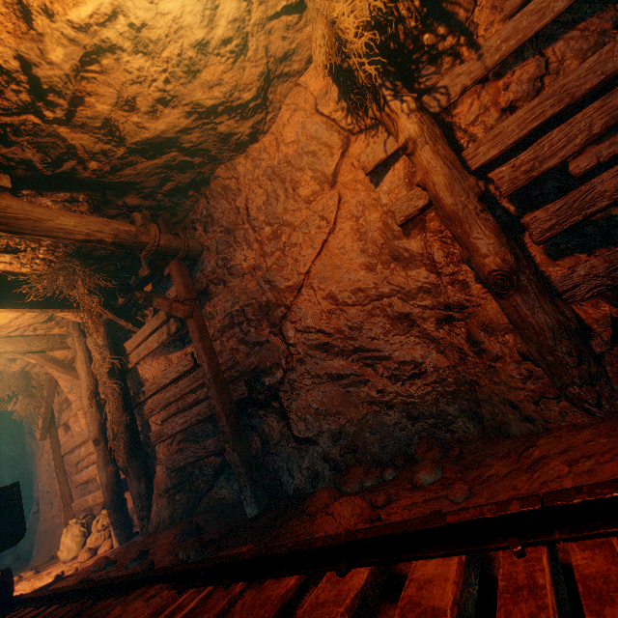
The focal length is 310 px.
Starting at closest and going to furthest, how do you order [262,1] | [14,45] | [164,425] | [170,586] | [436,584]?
[436,584] → [170,586] → [14,45] → [262,1] → [164,425]

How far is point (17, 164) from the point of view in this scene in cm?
324

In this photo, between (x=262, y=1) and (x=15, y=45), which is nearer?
(x=15, y=45)

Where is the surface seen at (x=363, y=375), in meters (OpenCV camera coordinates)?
(0.67, 0.81, 3.80)

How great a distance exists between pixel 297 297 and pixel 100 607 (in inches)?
129

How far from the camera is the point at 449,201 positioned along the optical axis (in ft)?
8.20

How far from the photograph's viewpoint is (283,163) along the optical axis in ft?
13.8

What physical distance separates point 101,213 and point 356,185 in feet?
12.2

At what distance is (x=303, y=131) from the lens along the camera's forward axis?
13.0 ft

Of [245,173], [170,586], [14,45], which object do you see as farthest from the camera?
[245,173]

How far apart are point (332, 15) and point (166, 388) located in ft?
18.4

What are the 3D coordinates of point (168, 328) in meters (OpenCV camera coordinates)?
(-2.38, 0.34, 5.23)

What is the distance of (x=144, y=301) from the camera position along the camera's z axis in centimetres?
488

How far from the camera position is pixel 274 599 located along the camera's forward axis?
1.39 metres

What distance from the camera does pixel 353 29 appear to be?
254 cm

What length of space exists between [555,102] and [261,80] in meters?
2.96

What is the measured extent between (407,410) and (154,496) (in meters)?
4.57

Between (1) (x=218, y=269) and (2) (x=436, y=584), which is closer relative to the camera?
(2) (x=436, y=584)

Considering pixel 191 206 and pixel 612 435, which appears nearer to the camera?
pixel 612 435

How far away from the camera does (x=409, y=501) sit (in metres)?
2.13

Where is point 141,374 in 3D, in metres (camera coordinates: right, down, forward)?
(-3.21, 1.25, 5.93)

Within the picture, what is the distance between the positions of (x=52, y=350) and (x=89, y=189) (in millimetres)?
4799

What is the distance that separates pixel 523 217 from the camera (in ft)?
8.88
